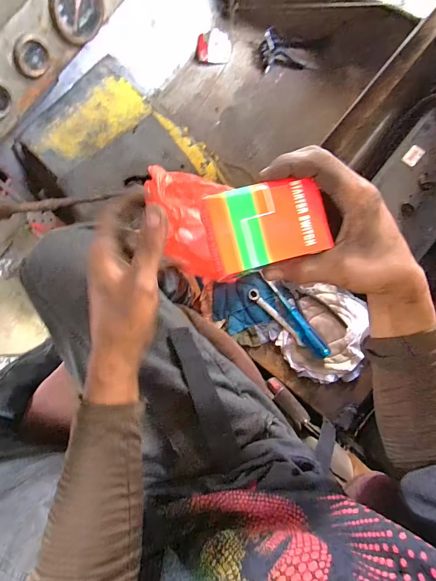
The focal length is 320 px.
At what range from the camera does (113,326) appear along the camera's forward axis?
0.260 metres

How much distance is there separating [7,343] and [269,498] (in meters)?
0.873

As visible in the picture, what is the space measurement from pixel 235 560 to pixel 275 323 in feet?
1.223

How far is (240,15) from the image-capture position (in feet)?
3.080

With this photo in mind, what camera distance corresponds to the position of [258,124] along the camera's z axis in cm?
94.2

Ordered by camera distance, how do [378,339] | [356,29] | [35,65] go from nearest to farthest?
[378,339] < [35,65] < [356,29]

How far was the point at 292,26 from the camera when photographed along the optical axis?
2.940ft

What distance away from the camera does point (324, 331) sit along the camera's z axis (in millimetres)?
592

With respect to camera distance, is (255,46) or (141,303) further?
(255,46)

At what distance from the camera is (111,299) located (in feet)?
0.835

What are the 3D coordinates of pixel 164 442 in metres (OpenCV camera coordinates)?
(-0.062, 0.176, 0.367)

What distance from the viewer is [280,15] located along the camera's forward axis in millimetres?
893

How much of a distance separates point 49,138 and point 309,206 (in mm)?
825

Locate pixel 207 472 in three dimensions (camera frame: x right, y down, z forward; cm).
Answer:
(-1.2, 20.3, 35.4)

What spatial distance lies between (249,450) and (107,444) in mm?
177

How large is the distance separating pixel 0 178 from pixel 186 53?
65.4cm

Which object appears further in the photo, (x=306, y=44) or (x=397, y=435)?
(x=306, y=44)

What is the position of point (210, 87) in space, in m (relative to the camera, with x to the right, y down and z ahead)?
(-0.022, -0.605, 0.943)

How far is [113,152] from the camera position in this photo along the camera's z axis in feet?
2.677

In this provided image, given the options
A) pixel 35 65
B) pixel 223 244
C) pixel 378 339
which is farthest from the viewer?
pixel 35 65

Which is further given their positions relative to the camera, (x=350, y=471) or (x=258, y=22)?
(x=258, y=22)

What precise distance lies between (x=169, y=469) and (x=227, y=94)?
97.7 cm

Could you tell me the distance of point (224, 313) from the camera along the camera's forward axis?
604 millimetres
